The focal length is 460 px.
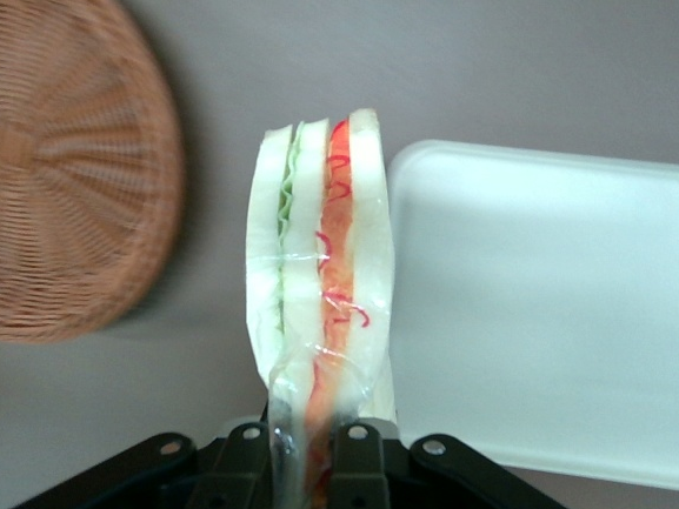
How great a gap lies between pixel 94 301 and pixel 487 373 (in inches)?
12.62

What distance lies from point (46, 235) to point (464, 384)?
0.367 metres

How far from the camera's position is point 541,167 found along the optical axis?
0.329 metres

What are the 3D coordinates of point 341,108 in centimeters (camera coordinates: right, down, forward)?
(0.2, -10.7, 33.5)

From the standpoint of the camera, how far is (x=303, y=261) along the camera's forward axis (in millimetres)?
139

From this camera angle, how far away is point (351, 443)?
4.41 inches

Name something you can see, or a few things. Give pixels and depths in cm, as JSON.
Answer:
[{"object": "sandwich", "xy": [321, 256], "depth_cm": 13.9}]

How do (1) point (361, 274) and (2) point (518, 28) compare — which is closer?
(1) point (361, 274)

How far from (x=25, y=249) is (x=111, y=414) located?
6.74 inches

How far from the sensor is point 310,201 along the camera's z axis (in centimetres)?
15.0

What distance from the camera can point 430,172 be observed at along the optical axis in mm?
339

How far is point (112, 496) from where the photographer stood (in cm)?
9.4

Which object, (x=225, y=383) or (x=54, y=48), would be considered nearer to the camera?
(x=54, y=48)

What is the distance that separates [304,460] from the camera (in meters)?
0.118

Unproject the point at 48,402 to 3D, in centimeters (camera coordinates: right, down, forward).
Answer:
(-27.7, 14.1, 44.2)

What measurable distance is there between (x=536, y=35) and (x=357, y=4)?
125 millimetres

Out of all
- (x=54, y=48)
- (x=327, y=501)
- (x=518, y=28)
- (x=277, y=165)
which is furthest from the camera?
(x=54, y=48)

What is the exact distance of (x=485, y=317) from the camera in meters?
0.367
